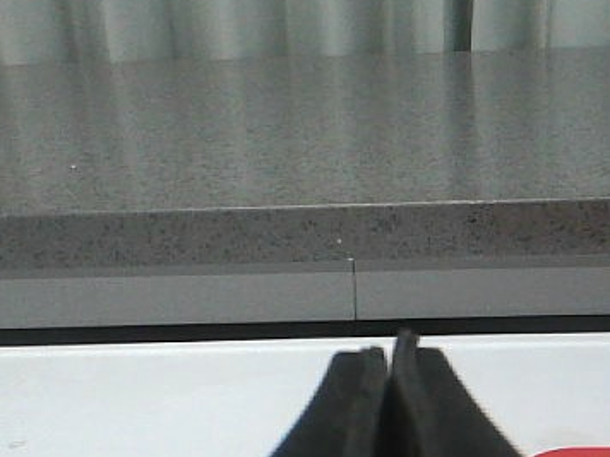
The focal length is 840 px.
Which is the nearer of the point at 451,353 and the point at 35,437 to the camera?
the point at 35,437

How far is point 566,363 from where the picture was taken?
0.52 m

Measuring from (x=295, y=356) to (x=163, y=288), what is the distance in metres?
0.10

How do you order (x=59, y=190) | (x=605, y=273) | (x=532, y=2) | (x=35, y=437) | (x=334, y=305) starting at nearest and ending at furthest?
(x=35, y=437)
(x=605, y=273)
(x=334, y=305)
(x=59, y=190)
(x=532, y=2)

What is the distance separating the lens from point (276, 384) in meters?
0.53

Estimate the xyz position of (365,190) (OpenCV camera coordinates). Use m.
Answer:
(0.041, -0.025, 0.565)

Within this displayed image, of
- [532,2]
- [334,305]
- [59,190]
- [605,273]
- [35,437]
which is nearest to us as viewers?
[35,437]

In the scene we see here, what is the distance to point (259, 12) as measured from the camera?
1138mm

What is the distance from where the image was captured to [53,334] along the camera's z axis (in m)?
0.62

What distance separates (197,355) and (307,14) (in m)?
0.68

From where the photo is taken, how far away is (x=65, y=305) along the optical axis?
0.60m

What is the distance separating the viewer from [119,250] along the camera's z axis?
0.57m

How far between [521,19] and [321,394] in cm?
108.0

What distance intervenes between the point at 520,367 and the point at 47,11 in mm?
897

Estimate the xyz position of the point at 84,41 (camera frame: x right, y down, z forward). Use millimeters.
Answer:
(-302, -259, 1197)

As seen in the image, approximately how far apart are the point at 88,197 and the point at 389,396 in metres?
0.52

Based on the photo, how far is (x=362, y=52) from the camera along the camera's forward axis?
1135 millimetres

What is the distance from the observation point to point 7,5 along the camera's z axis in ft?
3.79

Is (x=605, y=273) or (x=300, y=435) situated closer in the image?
(x=300, y=435)

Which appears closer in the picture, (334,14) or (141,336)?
(141,336)

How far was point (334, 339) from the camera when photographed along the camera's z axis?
578mm

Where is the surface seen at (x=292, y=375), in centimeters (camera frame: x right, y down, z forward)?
(-0.8, 9.3, 53.6)

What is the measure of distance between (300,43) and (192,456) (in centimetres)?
78.5
